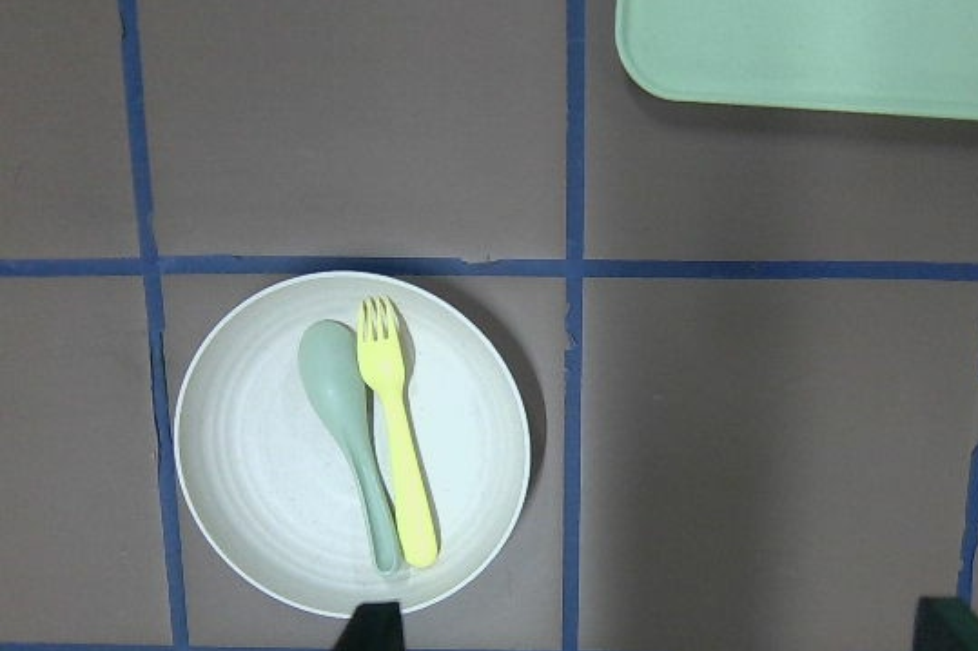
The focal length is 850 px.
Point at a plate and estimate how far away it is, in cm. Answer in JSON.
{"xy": [264, 474], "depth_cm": 49.7}
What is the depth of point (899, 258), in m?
0.472
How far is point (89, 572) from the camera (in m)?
0.513
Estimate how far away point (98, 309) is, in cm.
47.9
